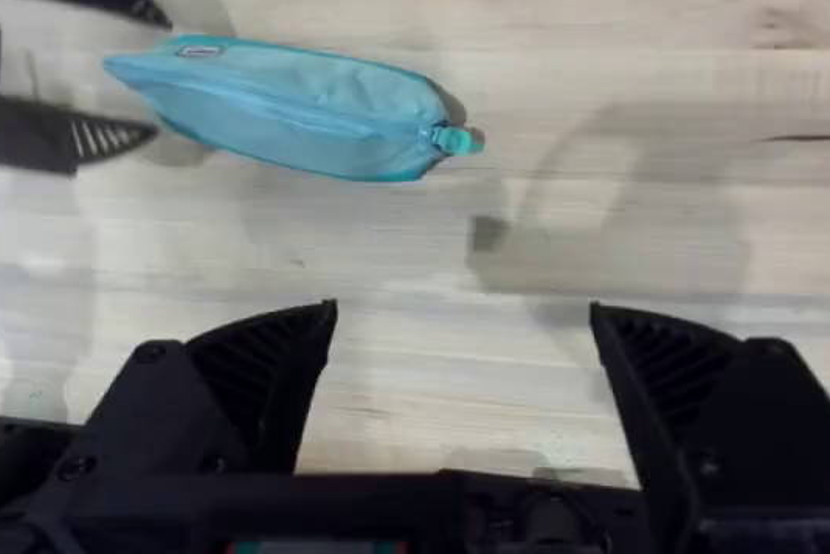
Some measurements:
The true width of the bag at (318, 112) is 0.083 meters.
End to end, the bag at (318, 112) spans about 0.261 meters.
